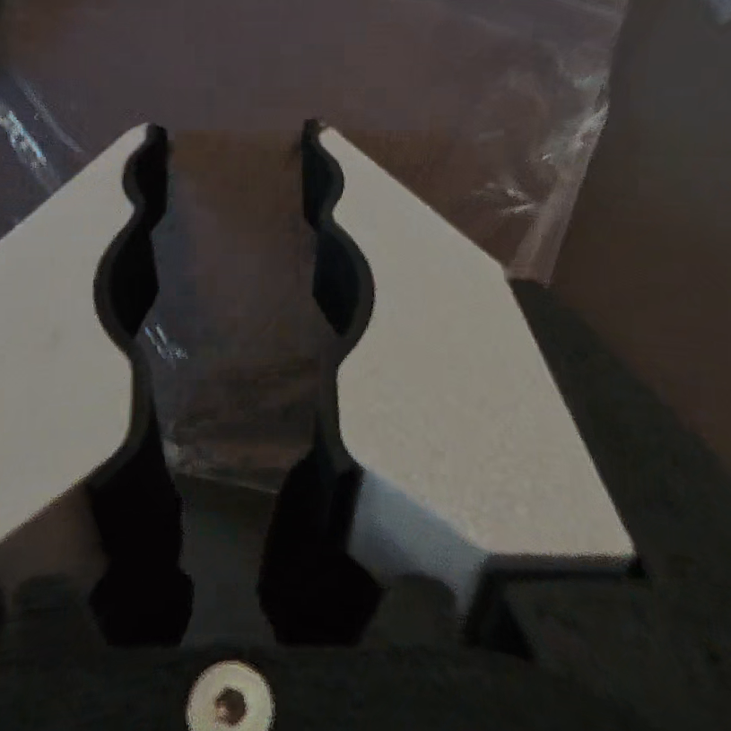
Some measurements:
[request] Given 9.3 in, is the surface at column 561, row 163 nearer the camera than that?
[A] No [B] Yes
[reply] B
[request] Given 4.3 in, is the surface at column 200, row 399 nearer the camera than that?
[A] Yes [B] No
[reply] B
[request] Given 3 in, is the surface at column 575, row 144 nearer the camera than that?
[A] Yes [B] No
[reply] B
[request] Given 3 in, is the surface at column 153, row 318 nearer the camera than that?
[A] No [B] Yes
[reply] A
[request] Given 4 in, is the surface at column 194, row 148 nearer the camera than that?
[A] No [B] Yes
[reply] A
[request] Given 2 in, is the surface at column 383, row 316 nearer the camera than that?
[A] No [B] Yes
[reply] A
